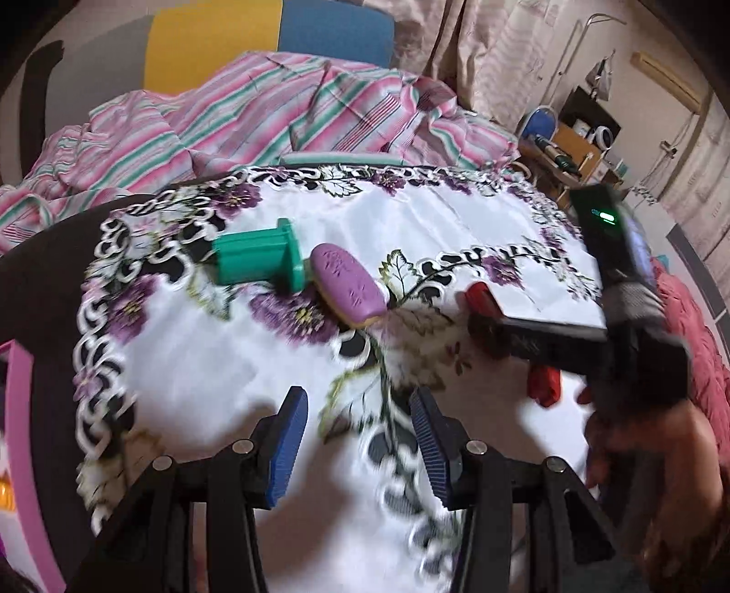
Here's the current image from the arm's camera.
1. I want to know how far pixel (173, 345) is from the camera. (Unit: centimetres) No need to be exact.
The camera is 16 cm from pixel (173, 345).
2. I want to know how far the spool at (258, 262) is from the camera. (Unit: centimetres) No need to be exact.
The camera is 18 cm from the spool at (258, 262).
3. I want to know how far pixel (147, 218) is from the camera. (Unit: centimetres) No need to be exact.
The camera is 21 cm from pixel (147, 218).
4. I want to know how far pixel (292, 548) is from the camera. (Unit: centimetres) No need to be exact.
The camera is 11 cm from pixel (292, 548).
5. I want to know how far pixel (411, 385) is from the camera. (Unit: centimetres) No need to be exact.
The camera is 18 cm from pixel (411, 385).
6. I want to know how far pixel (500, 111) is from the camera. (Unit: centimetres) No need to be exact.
The camera is 101 cm from pixel (500, 111).
